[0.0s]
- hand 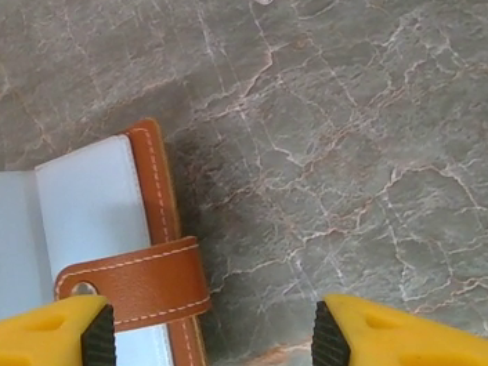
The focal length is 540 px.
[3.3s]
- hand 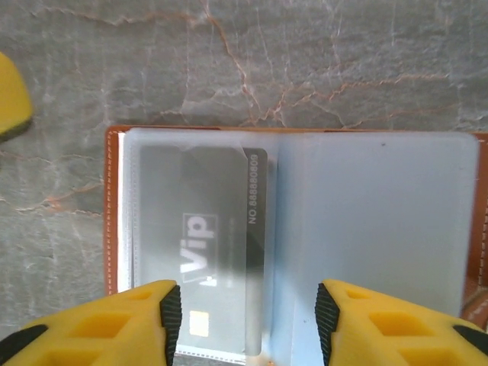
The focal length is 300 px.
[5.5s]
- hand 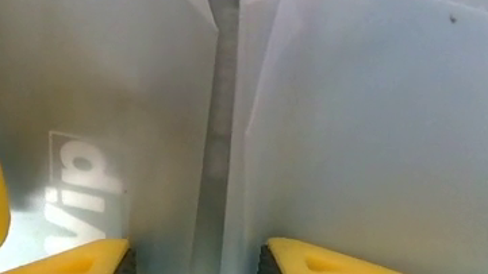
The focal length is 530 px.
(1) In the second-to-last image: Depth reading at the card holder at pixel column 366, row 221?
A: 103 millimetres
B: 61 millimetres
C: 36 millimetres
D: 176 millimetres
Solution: A
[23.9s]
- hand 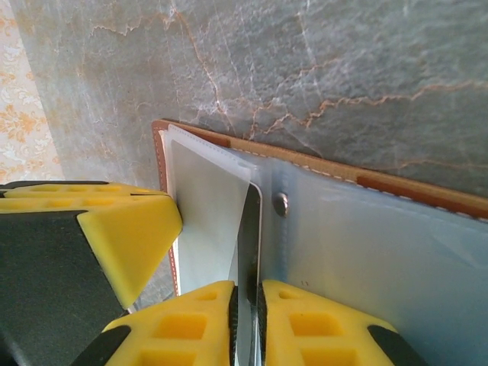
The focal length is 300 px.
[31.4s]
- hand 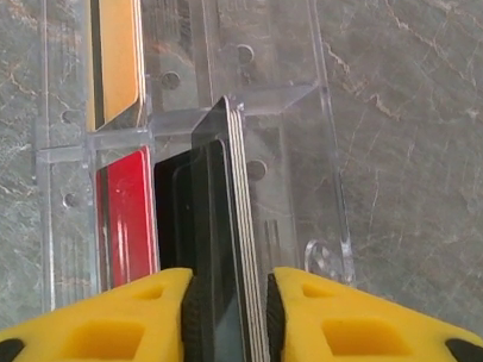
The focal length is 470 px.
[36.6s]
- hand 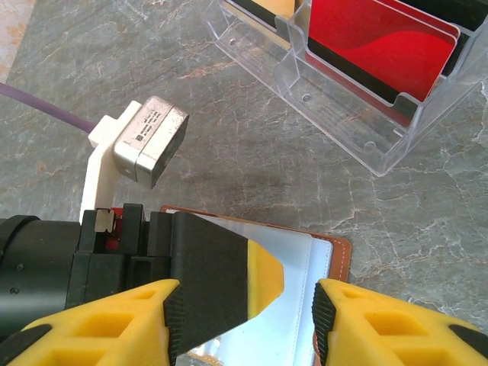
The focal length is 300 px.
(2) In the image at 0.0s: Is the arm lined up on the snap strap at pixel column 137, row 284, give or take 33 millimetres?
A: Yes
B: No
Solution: B
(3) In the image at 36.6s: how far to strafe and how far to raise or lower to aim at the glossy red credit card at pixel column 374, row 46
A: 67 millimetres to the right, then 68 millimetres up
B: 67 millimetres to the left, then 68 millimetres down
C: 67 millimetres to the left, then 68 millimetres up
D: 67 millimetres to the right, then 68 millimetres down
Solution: A
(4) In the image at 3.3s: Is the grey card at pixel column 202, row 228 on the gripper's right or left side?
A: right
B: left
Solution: B
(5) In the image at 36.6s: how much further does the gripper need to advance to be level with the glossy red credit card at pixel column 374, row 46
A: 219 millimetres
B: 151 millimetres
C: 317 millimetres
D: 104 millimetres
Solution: D
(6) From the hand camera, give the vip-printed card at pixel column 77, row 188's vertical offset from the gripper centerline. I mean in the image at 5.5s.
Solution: 12 millimetres up.
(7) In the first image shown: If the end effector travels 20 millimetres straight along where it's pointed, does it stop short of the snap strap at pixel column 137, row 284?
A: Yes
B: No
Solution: A
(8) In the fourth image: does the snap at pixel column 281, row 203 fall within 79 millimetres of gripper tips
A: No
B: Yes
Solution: B
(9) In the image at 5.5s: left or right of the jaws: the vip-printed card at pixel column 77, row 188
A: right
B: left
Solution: B
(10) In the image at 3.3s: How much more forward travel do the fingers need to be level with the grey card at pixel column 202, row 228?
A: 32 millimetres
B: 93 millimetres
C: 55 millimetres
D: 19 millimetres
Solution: A
